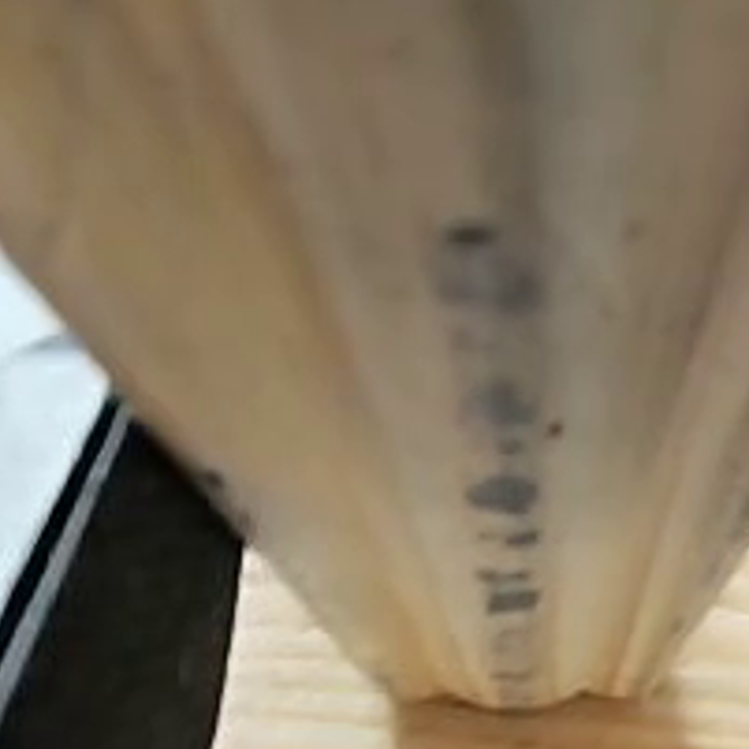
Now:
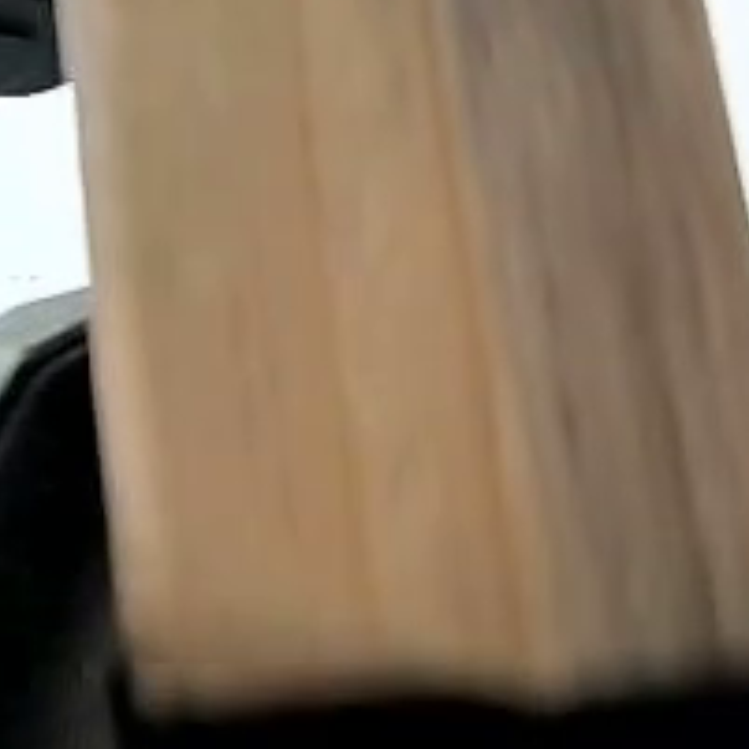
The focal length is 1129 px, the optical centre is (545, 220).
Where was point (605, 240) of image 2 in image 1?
moved
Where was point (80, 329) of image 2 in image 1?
on the gripper
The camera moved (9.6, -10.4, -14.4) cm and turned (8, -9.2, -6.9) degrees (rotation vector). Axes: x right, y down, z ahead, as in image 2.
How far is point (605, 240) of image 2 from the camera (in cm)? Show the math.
Same point in image 1: it moved, so can't triangulate
Estimated depth ≈ 7.3 cm
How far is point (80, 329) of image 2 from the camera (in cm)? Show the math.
Same point in image 1: it moves with the camera, so can't triangulate
Estimated depth ≈ 7.7 cm
